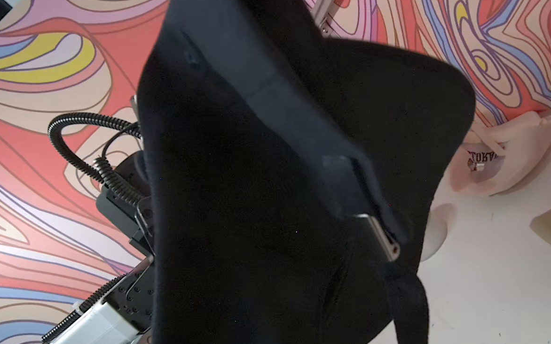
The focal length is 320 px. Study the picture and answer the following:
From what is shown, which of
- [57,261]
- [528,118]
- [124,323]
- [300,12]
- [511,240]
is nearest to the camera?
[300,12]

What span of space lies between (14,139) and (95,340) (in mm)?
552

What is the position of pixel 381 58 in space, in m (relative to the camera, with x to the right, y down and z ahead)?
(0.043, -0.042, 0.125)

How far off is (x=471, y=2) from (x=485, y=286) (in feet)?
1.466

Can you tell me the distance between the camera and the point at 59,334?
40.7cm

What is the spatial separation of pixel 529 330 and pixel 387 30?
618 millimetres

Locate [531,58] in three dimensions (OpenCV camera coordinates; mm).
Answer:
(450, -186, 506)

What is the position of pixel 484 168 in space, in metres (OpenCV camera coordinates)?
(0.403, -0.008, 0.553)

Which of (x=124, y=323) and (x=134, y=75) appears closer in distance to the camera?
(x=124, y=323)

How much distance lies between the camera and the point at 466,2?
0.532 meters

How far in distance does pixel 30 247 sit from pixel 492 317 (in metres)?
0.859

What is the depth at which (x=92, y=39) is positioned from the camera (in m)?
0.780

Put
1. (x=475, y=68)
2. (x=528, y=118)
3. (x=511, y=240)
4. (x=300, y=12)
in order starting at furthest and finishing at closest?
(x=475, y=68), (x=528, y=118), (x=511, y=240), (x=300, y=12)

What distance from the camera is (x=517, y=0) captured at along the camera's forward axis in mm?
467

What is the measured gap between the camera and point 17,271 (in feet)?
2.351

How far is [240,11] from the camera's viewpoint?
84 millimetres

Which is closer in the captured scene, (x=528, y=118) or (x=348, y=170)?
(x=348, y=170)

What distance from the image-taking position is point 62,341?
373mm

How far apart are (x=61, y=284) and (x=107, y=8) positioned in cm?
56.2

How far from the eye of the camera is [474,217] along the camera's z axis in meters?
0.518

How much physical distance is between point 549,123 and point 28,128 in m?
0.985

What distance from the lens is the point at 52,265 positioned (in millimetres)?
726

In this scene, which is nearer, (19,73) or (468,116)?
(468,116)
